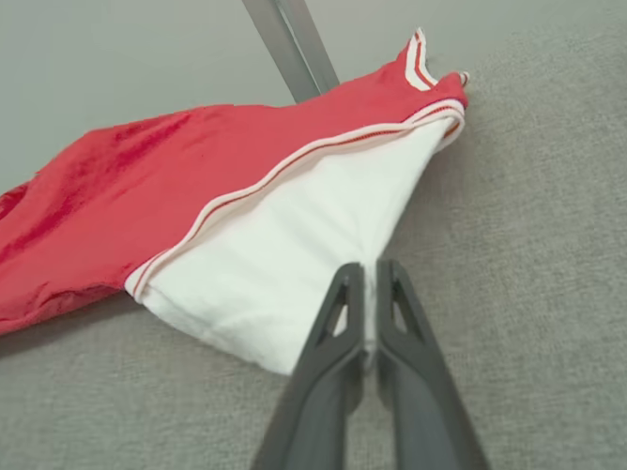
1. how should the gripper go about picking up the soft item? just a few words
pinch an edge and lift gently
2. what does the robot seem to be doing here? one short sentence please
it seems to be handling a piece of clothing, maybe to fold it or pick it up.
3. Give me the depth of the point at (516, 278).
15.6 cm.
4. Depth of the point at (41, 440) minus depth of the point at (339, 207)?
3.7 cm.
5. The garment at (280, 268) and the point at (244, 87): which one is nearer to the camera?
The garment at (280, 268).
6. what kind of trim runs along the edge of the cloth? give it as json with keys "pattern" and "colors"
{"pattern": "stripes", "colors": ["white", "red"]}
